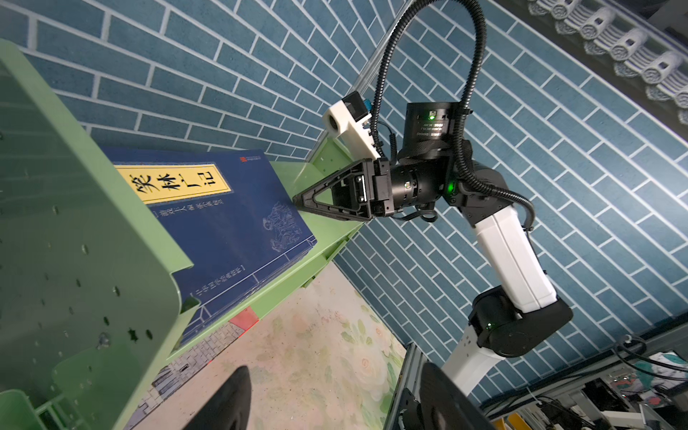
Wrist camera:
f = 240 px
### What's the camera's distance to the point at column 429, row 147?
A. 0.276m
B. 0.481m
A. 0.276m

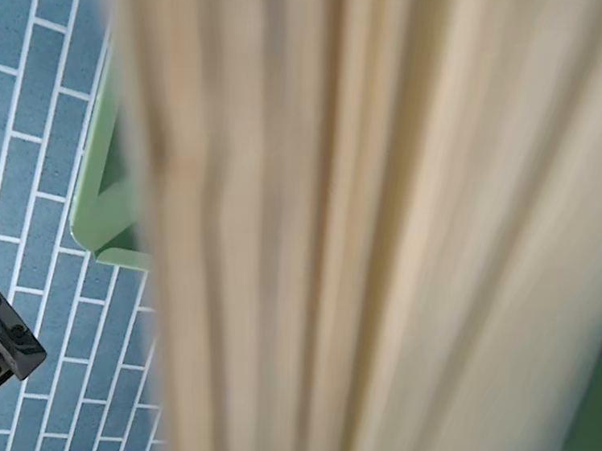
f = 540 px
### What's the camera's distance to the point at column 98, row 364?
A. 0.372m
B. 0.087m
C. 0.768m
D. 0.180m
C. 0.768m

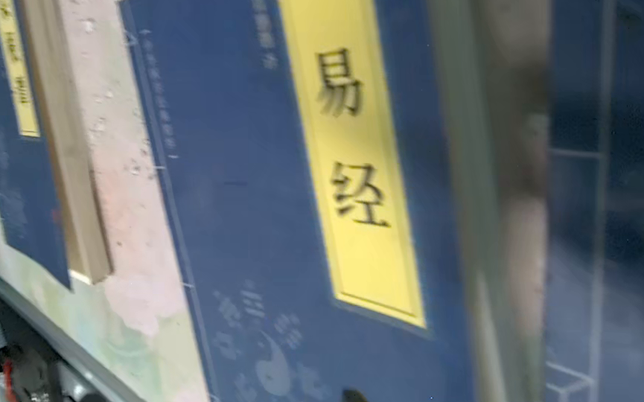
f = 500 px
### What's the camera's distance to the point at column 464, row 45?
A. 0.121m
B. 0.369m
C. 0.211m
A. 0.121m

